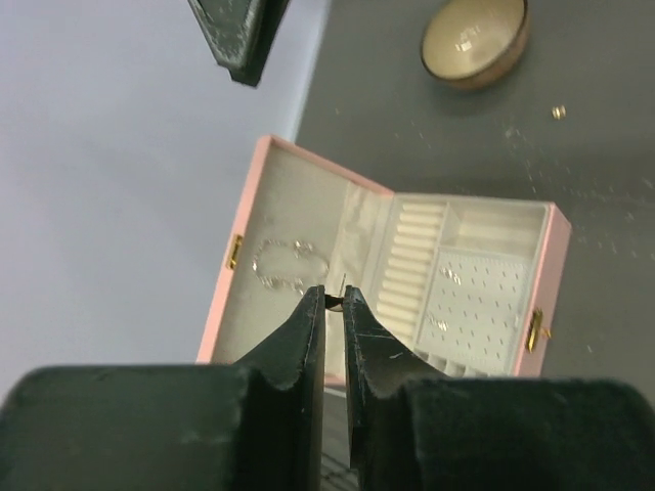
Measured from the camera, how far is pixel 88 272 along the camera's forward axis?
0.551 meters

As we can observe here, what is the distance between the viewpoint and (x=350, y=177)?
442 millimetres

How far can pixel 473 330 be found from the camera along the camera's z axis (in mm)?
377

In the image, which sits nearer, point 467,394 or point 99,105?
point 467,394

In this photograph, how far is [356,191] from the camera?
1.505 feet

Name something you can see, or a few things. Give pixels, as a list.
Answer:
- thin silvery chain [287,246]

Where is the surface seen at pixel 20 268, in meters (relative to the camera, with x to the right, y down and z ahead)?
(-0.392, 0.028, 0.496)

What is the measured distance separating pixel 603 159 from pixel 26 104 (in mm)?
665

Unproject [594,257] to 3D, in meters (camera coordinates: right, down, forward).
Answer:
(0.260, 0.011, 0.394)

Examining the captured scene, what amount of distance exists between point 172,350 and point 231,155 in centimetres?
34.1

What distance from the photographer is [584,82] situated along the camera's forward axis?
43.7cm

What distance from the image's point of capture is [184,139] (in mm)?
631

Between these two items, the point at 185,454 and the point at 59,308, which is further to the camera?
the point at 59,308

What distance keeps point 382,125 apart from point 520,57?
0.674 feet

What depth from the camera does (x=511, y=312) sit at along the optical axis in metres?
0.358

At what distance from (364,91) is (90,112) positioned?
40.7 cm

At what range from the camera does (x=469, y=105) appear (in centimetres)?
52.5

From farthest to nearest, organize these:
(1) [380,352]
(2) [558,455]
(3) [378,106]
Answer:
1. (3) [378,106]
2. (1) [380,352]
3. (2) [558,455]
